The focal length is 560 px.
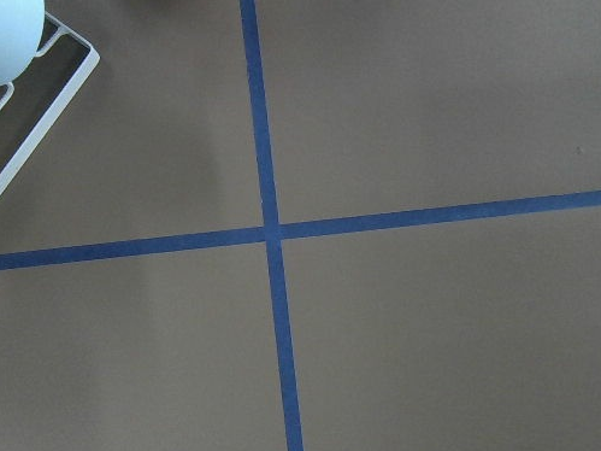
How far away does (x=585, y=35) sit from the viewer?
0.382 meters

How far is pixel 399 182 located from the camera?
36.5 centimetres

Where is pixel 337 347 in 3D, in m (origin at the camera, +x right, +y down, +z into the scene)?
(0.024, 0.077, 0.351)

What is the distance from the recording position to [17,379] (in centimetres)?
33.8

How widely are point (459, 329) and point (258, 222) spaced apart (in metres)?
0.145

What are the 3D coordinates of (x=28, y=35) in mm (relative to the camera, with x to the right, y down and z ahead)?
(-128, -89, 265)

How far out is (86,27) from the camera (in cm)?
36.4

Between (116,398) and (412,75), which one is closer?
(116,398)

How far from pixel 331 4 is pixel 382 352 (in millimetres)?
228

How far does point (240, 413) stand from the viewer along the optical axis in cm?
34.3

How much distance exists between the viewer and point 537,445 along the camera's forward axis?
351 mm

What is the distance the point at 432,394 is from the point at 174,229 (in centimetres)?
19.4

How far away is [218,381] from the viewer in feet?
1.131

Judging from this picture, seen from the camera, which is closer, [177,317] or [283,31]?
[177,317]

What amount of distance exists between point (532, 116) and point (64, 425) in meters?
0.357

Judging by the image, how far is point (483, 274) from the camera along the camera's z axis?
0.361 metres

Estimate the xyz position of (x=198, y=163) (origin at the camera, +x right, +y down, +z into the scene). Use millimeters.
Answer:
(-65, -40, 359)

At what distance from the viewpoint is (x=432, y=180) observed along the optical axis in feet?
1.201

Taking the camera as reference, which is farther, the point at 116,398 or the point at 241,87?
the point at 241,87

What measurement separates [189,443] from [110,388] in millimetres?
60

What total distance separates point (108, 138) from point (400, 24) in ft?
0.666
